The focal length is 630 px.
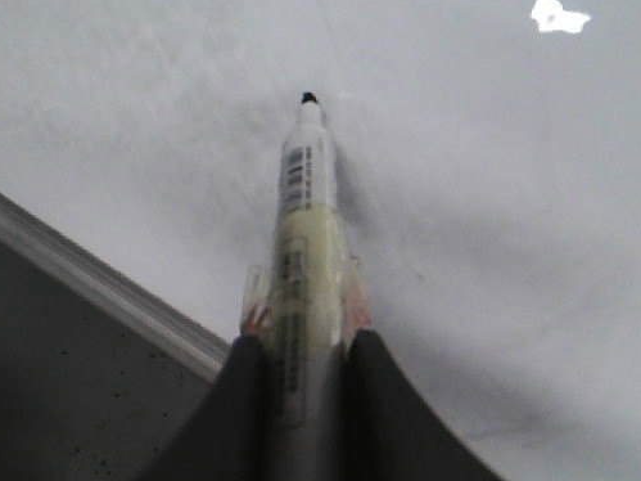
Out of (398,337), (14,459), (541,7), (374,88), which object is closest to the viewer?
(541,7)

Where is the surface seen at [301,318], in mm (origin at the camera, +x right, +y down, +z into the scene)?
(-4, 14, 117)

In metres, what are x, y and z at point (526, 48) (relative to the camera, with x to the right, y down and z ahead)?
(0.052, -0.048, 0.159)

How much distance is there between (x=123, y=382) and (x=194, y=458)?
1098mm

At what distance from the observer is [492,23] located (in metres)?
0.160

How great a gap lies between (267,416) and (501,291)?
104mm

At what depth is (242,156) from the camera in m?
0.208

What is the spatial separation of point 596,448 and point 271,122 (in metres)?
0.139

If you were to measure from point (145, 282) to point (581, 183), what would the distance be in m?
0.165

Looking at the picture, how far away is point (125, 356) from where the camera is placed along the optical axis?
1.115 meters

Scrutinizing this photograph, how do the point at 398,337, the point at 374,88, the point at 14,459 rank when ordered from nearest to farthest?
the point at 374,88, the point at 398,337, the point at 14,459

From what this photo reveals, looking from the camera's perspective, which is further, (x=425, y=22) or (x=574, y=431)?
(x=574, y=431)

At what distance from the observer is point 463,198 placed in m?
0.182

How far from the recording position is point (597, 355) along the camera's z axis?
0.600 ft

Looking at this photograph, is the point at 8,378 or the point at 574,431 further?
the point at 8,378

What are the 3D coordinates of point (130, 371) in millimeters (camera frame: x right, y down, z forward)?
(-333, 228, 1108)

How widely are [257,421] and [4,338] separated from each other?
1191mm

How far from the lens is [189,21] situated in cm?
19.7

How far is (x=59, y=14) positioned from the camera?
218 mm

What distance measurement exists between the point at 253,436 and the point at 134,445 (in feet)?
3.519

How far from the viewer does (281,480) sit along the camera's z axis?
95 millimetres

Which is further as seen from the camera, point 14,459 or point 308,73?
point 14,459

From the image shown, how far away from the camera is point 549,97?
16.1 cm
